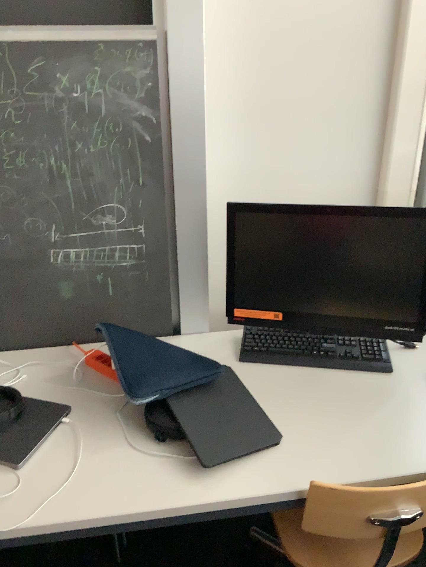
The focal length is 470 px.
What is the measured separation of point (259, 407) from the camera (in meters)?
1.24

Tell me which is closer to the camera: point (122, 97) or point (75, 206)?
point (122, 97)

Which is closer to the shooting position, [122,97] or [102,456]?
[102,456]

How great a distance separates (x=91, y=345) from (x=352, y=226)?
89 cm

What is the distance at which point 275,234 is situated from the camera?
4.58 feet

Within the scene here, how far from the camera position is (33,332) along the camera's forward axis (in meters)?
1.55

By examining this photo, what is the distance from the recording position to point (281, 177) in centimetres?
172

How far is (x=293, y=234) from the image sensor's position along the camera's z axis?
1382 millimetres

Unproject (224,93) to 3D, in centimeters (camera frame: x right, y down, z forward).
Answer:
(4, -61, 157)

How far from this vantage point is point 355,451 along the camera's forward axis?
1.10m

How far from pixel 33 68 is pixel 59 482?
1037mm

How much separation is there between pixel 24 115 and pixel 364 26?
111 cm

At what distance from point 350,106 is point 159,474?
1329 mm

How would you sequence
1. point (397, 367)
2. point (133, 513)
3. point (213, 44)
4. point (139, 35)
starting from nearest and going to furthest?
point (133, 513) → point (139, 35) → point (397, 367) → point (213, 44)

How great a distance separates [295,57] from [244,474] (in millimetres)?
1281

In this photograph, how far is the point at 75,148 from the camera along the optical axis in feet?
4.42

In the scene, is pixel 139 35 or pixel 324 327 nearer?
pixel 139 35

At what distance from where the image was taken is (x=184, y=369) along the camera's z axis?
4.00ft

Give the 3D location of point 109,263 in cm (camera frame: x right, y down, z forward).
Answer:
(-33, -4, 150)

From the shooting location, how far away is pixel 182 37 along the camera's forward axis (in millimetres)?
1271

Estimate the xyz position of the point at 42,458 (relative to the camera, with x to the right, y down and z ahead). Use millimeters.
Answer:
(-396, 422, 1105)

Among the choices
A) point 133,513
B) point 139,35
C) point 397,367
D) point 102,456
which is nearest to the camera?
point 133,513

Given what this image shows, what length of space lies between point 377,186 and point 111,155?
38.6 inches
